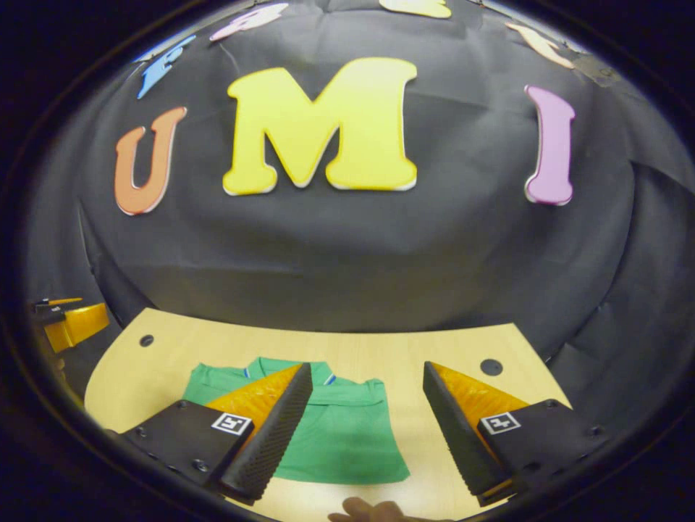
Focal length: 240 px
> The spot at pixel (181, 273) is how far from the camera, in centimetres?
45.9
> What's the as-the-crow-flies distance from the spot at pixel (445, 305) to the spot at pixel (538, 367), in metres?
0.299
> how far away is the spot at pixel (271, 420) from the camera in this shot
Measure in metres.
0.071
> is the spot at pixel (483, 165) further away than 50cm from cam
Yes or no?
no
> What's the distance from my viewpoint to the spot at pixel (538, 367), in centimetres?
32.8
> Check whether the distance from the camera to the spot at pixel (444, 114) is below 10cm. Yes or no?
no
